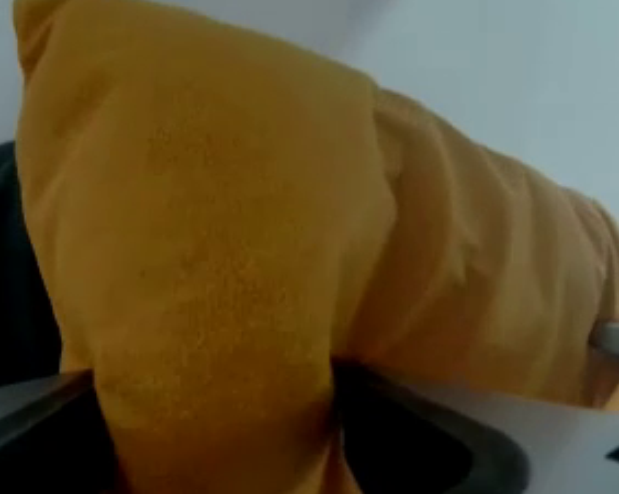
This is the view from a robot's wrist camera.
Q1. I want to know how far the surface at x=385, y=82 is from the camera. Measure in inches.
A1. 11.3 in or so.

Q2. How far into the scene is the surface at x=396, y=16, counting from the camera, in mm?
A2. 262 mm from the camera.

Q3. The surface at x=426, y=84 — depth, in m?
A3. 0.307 m or so.

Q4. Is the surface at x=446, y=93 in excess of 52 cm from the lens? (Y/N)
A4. N

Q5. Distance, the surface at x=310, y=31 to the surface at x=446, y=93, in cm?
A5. It's about 16.5 cm.

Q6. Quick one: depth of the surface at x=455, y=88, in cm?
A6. That's 32.5 cm.

